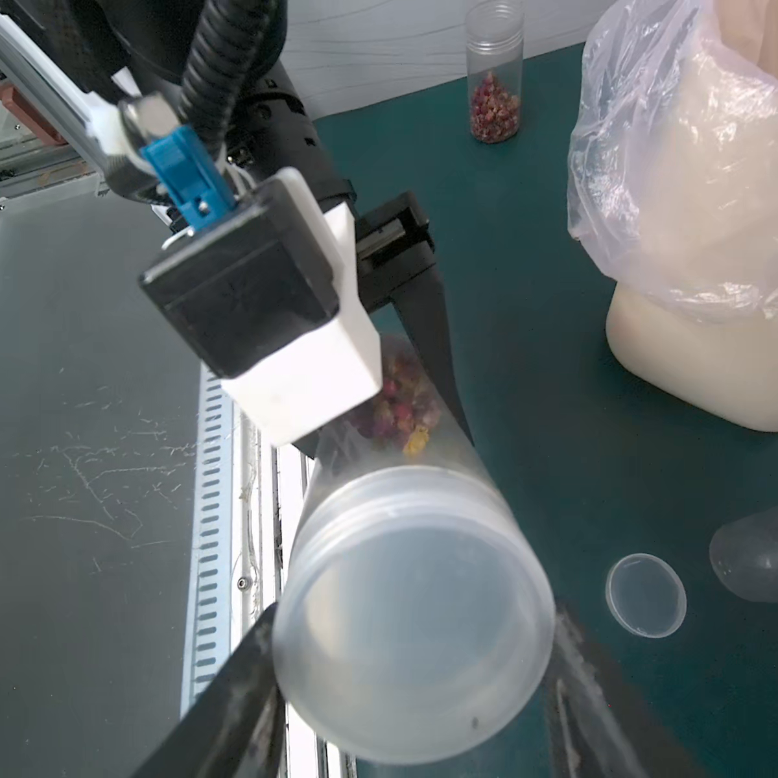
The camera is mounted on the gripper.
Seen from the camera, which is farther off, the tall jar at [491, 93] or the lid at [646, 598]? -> The tall jar.
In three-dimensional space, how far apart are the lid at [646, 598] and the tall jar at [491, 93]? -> About 20 inches.
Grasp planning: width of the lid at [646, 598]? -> About 2 inches.
